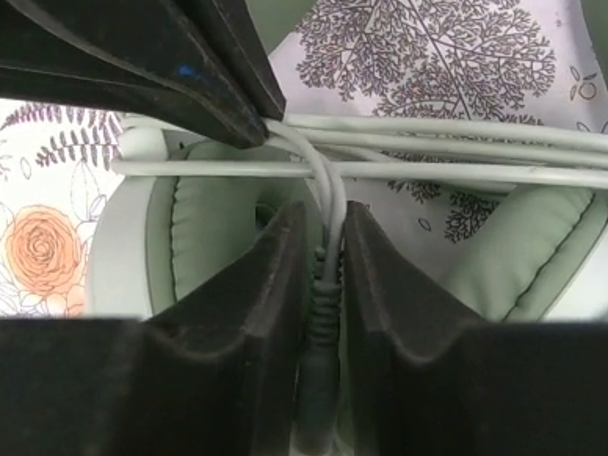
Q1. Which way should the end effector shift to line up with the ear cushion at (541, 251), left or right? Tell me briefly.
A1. The ear cushion at (541, 251) is positioned to the gripper's right.

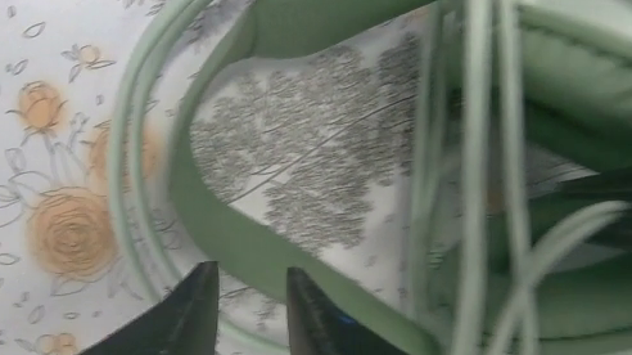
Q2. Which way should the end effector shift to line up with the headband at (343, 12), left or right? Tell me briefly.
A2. The headband at (343, 12) is positioned to the gripper's right.

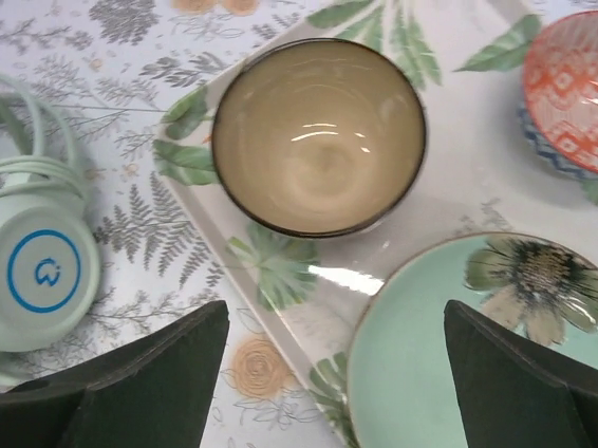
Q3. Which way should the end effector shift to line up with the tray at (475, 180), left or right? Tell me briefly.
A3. The tray at (475, 180) is positioned to the gripper's right.

